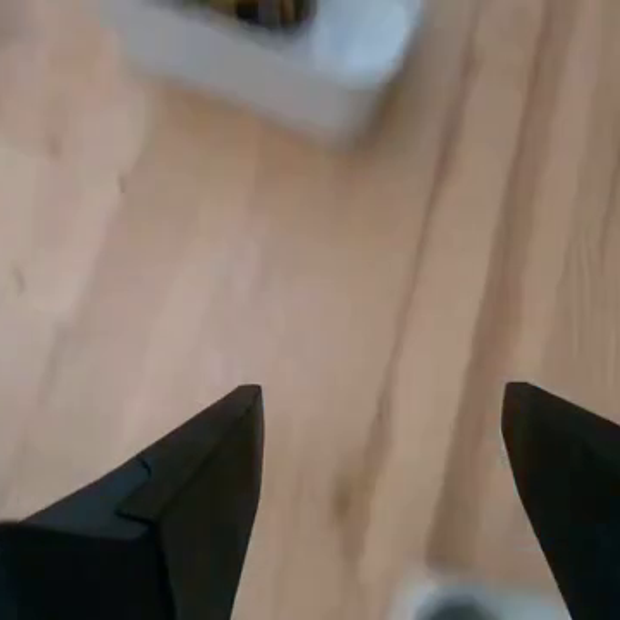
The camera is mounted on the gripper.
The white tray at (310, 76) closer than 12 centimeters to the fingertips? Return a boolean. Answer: False
